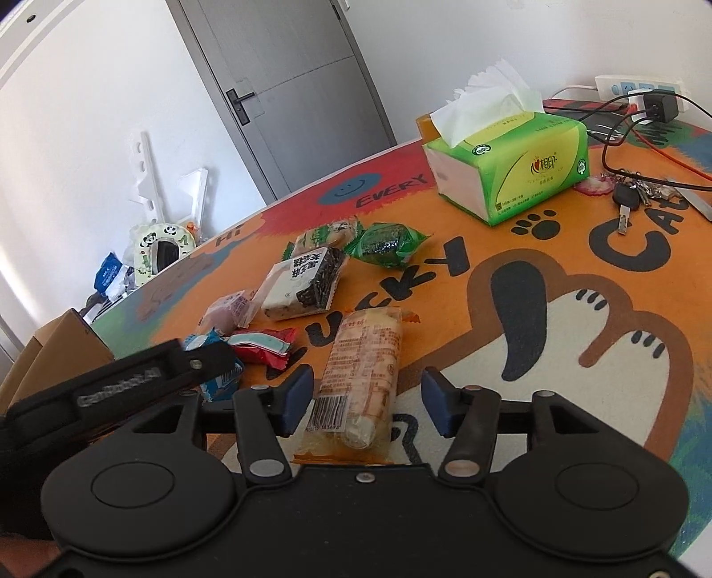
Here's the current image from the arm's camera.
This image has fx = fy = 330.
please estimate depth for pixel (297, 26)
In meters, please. About 1.373 meters from the camera.
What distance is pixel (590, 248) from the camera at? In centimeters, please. Roughly 19.1 centimeters.
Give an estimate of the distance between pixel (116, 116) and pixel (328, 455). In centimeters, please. I'd say 212.3 centimeters.
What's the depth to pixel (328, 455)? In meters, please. Estimated at 0.112 meters.
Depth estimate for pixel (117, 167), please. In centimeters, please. Estimated at 144.0 centimeters.
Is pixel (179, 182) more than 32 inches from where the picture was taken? yes
